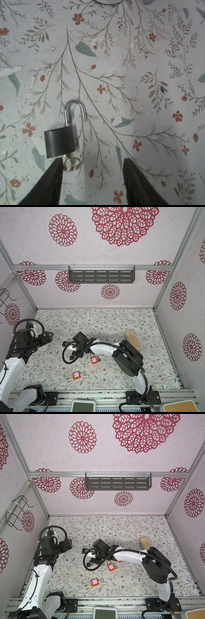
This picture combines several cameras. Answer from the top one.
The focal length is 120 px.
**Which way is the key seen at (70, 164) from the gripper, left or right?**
left

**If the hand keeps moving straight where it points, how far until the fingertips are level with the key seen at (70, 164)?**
2.9 centimeters

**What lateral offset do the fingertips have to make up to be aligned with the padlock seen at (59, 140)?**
3.7 centimeters to the left

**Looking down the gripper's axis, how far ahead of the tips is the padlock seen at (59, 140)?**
3.5 centimeters

